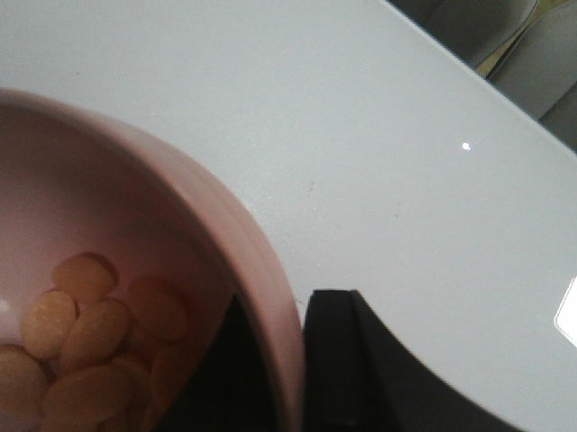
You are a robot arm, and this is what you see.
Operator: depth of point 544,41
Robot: 25.9 in
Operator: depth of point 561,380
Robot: 15.7 in
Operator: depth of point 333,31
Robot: 21.0 in
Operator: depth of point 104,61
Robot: 16.2 in
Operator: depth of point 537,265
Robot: 17.9 in
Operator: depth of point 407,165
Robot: 18.3 in
